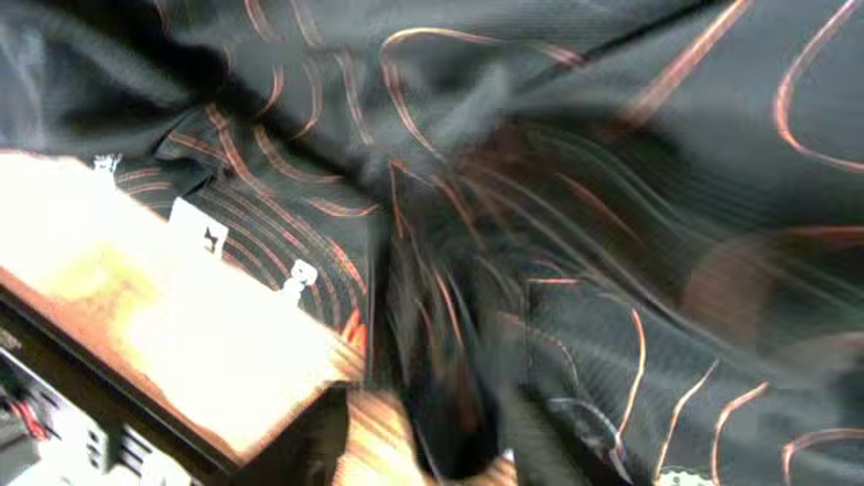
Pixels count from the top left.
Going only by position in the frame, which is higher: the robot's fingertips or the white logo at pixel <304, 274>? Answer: the white logo at pixel <304, 274>
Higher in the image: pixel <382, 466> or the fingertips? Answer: the fingertips
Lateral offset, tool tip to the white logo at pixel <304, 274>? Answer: left 48 millimeters
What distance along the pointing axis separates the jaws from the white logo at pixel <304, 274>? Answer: 77 millimeters
